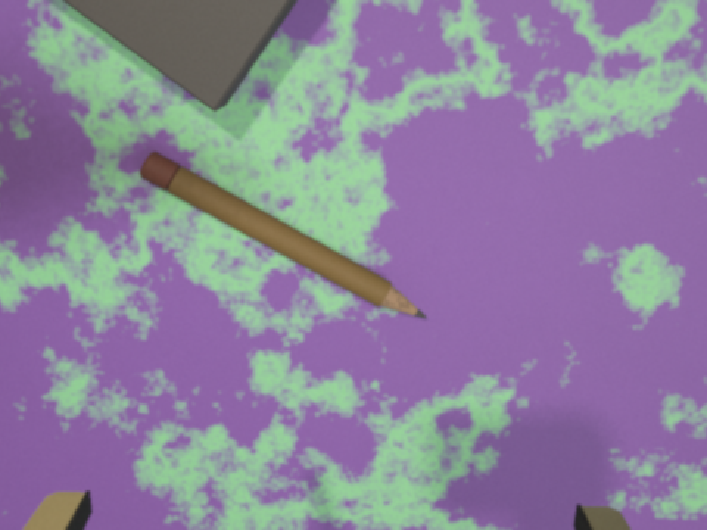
I want to know how far the pen seen at column 274, row 233 is from the camera.
(A) 24 cm
(B) 39 cm
=> (A)
Tell me how far into the scene pixel column 536, row 174 sits, measured from the camera.
(A) 39 cm
(B) 25 cm
(C) 16 cm
=> (B)
distance from pixel column 338, row 467 to the pen seen at column 274, row 233?
(A) 3 cm
(B) 5 cm
(C) 10 cm
=> (C)
Work out how far pixel column 536, row 174 is from pixel column 619, row 476.
(A) 4 cm
(B) 7 cm
(C) 13 cm
=> (C)
I'd like the distance from the camera to pixel column 619, row 476.
(A) 28 cm
(B) 15 cm
(C) 55 cm
(D) 106 cm
=> (A)
What distance is there between pixel column 657, row 365 and pixel column 33, row 259?
(A) 2 cm
(B) 23 cm
(C) 5 cm
(D) 11 cm
=> (B)
How far does pixel column 338, row 467 lie from the point of view of this shot?
(A) 123 cm
(B) 28 cm
(C) 59 cm
=> (B)
What's the distance to pixel column 657, row 365 from the camera position?
(A) 27 cm
(B) 6 cm
(C) 59 cm
(D) 12 cm
=> (A)
